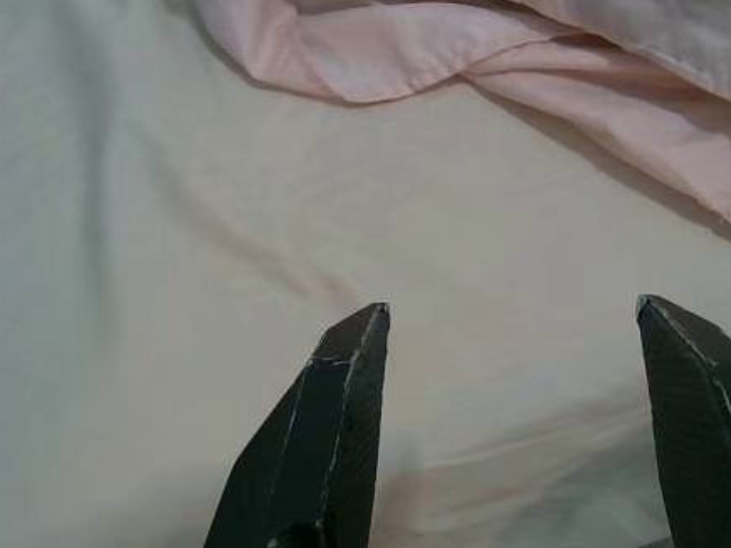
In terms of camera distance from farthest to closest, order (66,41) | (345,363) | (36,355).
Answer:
(66,41)
(36,355)
(345,363)

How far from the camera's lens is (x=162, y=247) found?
1.097ft

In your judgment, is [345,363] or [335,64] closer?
[345,363]

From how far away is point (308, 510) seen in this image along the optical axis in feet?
0.238

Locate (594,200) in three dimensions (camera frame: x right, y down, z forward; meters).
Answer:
(0.102, -0.033, 0.301)

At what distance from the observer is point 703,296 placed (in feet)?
0.907

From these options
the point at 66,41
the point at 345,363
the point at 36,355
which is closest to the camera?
the point at 345,363

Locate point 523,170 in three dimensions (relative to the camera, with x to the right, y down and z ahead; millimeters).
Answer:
(73, -48, 314)

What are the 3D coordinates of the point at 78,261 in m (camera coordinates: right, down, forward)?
(-0.136, -0.006, 0.343)

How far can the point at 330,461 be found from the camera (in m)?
0.078

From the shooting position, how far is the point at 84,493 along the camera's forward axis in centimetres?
29.6

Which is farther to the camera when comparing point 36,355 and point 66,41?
point 66,41

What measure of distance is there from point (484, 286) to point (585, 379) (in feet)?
0.186

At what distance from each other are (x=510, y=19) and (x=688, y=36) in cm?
8.5

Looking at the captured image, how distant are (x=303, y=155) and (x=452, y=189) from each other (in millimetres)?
76

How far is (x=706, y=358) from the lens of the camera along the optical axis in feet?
0.276

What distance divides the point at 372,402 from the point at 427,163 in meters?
0.236

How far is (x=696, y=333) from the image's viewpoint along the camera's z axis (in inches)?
3.62

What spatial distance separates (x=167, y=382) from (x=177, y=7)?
0.219m

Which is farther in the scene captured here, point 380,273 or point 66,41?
point 66,41

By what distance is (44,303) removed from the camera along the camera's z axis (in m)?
0.337

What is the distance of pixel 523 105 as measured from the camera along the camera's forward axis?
1.069 feet

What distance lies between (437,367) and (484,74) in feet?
0.470
